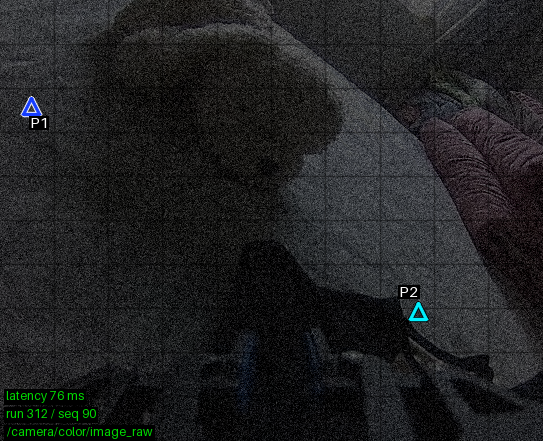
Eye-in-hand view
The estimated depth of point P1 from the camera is 21 cm.
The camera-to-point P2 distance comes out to 37 cm.
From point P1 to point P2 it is 38 cm.
